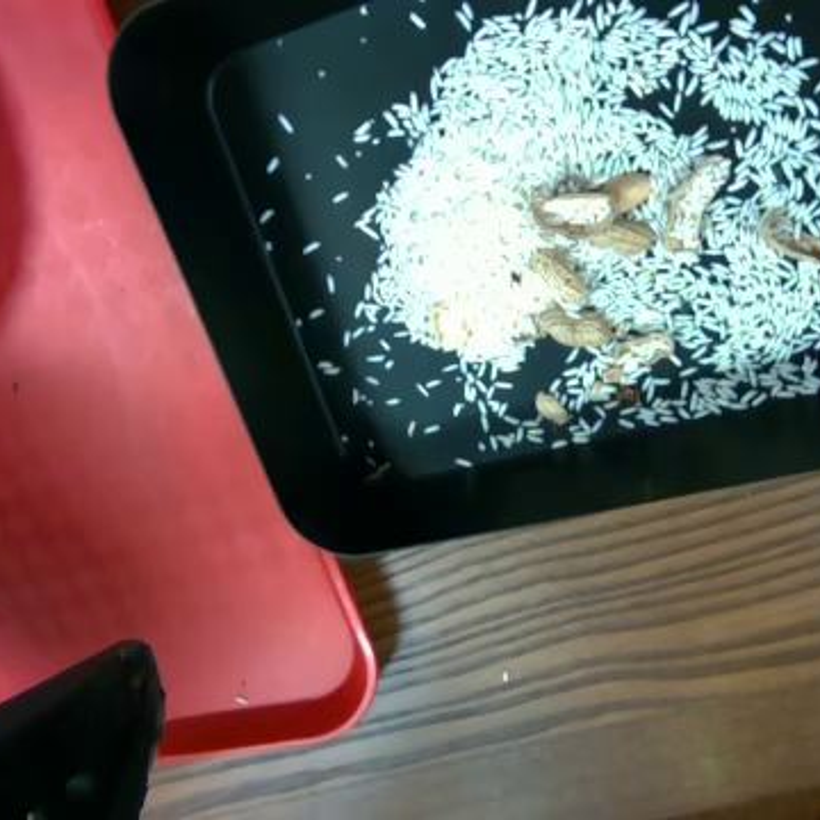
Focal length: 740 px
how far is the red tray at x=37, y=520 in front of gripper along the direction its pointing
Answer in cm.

around 20.5 centimetres

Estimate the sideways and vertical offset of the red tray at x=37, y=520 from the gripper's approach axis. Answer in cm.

left: 21.6 centimetres, then down: 11.1 centimetres

